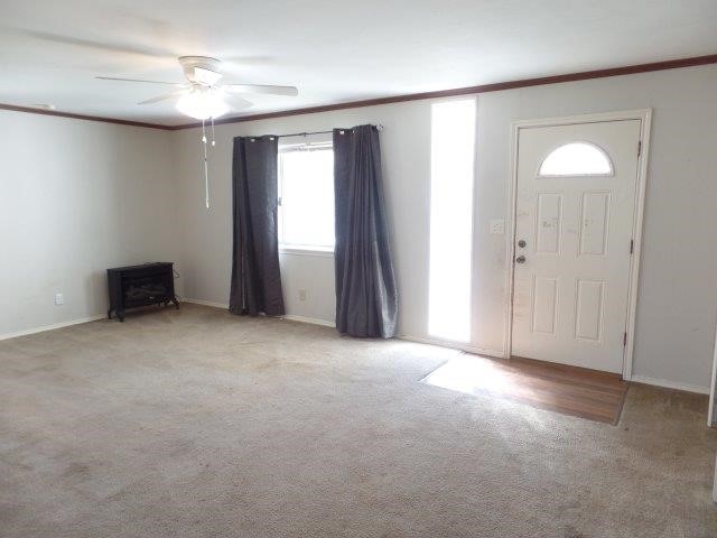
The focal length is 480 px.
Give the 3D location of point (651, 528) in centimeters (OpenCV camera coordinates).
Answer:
(123, 109, 201)

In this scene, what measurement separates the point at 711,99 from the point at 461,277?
226 centimetres

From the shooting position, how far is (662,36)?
2.68m

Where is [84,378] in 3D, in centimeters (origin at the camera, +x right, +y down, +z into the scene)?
(-210, 84, 367)

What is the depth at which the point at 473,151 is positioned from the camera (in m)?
4.11

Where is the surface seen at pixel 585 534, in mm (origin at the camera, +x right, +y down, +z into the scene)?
(937, 1095, 1976)

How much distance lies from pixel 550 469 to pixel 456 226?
8.08 feet

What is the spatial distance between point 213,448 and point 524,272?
8.85 feet

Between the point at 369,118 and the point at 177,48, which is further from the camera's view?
the point at 369,118

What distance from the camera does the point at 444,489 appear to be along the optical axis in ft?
7.50

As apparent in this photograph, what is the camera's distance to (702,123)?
3146 millimetres

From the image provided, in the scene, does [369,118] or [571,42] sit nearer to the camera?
[571,42]

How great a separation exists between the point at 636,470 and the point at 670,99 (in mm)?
2412

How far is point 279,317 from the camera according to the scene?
5.41 metres

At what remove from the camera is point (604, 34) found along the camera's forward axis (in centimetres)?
265

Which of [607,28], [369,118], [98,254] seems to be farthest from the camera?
[98,254]

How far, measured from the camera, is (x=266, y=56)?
3053 mm

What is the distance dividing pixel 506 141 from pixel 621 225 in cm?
108

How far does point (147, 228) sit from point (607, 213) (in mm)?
5055

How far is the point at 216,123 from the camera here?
5613 millimetres

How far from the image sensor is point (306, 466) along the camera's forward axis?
2.48 metres

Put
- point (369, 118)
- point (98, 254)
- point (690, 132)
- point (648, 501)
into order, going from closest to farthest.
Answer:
point (648, 501)
point (690, 132)
point (369, 118)
point (98, 254)

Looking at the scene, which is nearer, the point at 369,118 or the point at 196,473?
the point at 196,473
